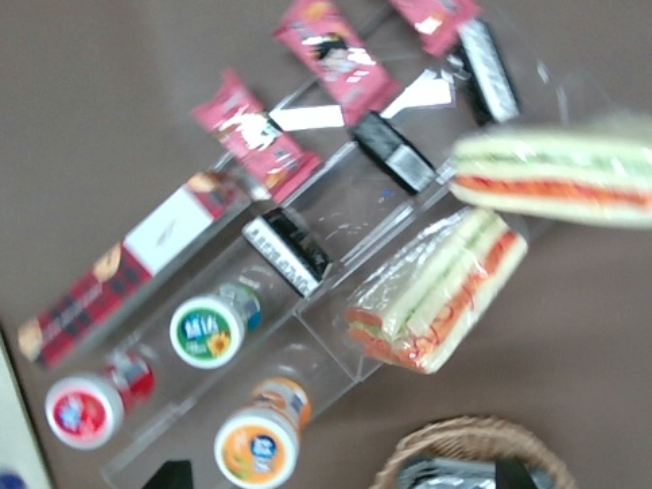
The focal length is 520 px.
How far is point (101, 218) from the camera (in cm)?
56.1
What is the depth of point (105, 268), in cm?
45.6
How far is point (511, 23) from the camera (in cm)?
51.4
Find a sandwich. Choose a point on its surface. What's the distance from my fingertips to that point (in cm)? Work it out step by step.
Where the fingertips would meet: at (349, 464), depth ≈ 15.5 cm
Sandwich: at (605, 171), depth ≈ 31.1 cm
Ahead = object depth - fingertip depth = 31.1 - 15.5 = 15.6 cm
Right of the fingertips ≈ 14.4 cm
Down from the fingertips ≈ -12.2 cm
Total distance = sqrt(ahead^2 + right^2 + down^2) = sqrt(15.6^2 + 14.4^2 + (-12.2)^2) = 24.5 cm
